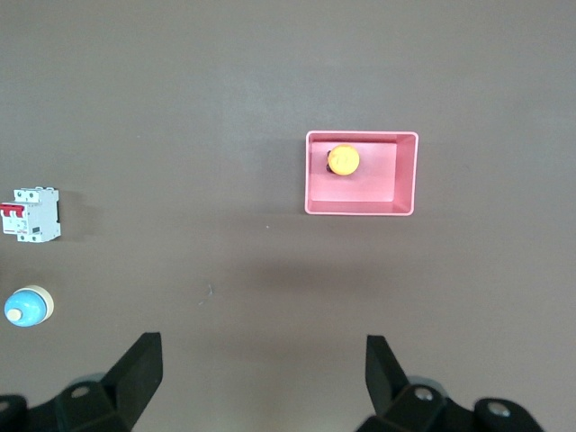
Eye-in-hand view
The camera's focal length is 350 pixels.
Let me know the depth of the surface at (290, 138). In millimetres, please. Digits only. 517
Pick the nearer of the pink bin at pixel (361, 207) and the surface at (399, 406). surface at (399, 406)
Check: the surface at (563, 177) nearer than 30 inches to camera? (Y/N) Y
